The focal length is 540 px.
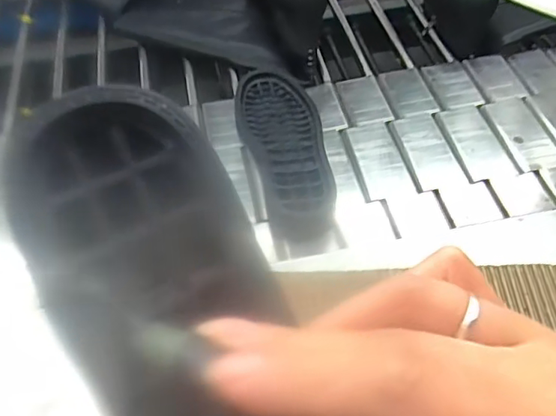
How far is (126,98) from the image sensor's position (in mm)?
197

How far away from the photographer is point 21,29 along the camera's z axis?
0.897 meters

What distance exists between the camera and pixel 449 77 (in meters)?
0.764

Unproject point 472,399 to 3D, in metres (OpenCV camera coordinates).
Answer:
(0.039, 0.039, 0.108)

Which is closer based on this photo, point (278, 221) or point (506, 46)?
point (278, 221)

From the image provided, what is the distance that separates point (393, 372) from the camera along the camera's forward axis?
109mm

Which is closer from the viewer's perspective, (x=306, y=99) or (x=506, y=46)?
(x=306, y=99)

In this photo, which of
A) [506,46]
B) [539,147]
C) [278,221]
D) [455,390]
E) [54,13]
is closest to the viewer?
[455,390]

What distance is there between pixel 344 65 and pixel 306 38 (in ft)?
1.444

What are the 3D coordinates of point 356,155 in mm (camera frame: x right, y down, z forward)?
(99, -66, 677)

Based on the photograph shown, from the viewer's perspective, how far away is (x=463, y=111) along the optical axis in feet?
2.369

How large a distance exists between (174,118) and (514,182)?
54.5 cm

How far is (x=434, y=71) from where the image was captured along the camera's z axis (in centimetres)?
78.0

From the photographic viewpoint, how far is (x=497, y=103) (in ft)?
2.386

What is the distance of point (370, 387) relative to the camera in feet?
0.360

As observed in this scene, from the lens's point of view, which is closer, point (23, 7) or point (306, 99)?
point (306, 99)

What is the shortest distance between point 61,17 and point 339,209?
0.620 metres

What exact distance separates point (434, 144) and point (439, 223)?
124 millimetres

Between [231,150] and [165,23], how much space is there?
0.280 meters

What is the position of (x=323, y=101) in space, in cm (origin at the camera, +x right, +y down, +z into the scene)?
(6.3, -14.9, 75.1)

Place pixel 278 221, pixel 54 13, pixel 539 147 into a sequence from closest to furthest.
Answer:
pixel 278 221
pixel 539 147
pixel 54 13

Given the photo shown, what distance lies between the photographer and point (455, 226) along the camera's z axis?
0.603 metres

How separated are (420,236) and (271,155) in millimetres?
200
